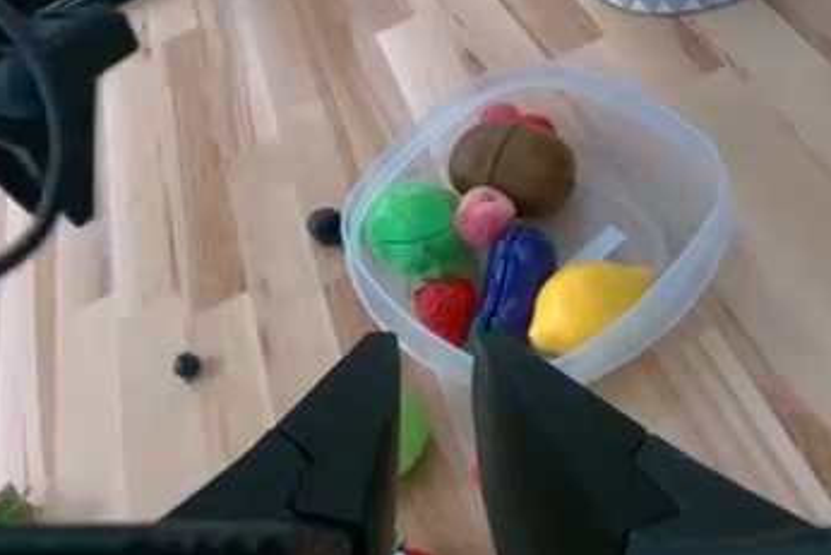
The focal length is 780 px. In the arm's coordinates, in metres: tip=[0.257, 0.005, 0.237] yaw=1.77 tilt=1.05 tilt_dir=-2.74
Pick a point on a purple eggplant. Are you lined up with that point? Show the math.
Purple eggplant: pixel (524, 263)
Going straight down, the gripper lands: below the picture
Error right in the picture ≈ -0.011 m
Error up in the picture ≈ 0.166 m
Picture right, in the arm's axes = (cos(yaw), sin(yaw)) = (cos(1.77), sin(1.77)) = (-0.198, 0.980)
Picture up, in the arm's axes = (-sin(yaw), cos(yaw)) = (-0.980, -0.198)
Move = error right · picture right + error up · picture up = -0.011 · (-0.198, 0.980) + 0.166 · (-0.980, -0.198) = (-0.161, -0.044) m
New position = tip + move = (0.257, 0.005) + (-0.161, -0.044) = (0.096, -0.039) m
Length of the move = √((-0.161)² + (-0.044)²) = 0.167 m
Lined up (within 0.02 m)? 0.167 ≥ 0.02, so no
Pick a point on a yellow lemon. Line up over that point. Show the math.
Yellow lemon: pixel (594, 289)
Going straight down, the gripper lands: below the picture
Error right in the picture ≈ 0.017 m
Error up in the picture ≈ 0.135 m
Picture right, in the arm's axes = (cos(yaw), sin(yaw)) = (cos(1.77), sin(1.77)) = (-0.198, 0.980)
Picture up, in the arm's axes = (-sin(yaw), cos(yaw)) = (-0.980, -0.198)
Move = error right · picture right + error up · picture up = 0.017 · (-0.198, 0.980) + 0.135 · (-0.980, -0.198) = (-0.136, -0.010) m
New position = tip + move = (0.257, 0.005) + (-0.136, -0.010) = (0.121, -0.005) m
Length of the move = √((-0.136)² + (-0.010)²) = 0.136 m
Lined up to begin with (within 0.02 m)? 0.136 ≥ 0.02, so no
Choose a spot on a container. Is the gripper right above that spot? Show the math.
Container: pixel (647, 217)
Going straight down, the gripper lands: below the picture
Error right in the picture ≈ 0.050 m
Error up in the picture ≈ 0.207 m
Picture right, in the arm's axes = (cos(yaw), sin(yaw)) = (cos(1.77), sin(1.77)) = (-0.198, 0.980)
Picture up, in the arm's axes = (-sin(yaw), cos(yaw)) = (-0.980, -0.198)
Move = error right · picture right + error up · picture up = 0.050 · (-0.198, 0.980) + 0.207 · (-0.980, -0.198) = (-0.213, 0.008) m
New position = tip + move = (0.257, 0.005) + (-0.213, 0.008) = (0.044, 0.013) m
Length of the move = √((-0.213)² + 0.008²) = 0.213 m
Lined up (within 0.02 m)? 0.213 ≥ 0.02, so no
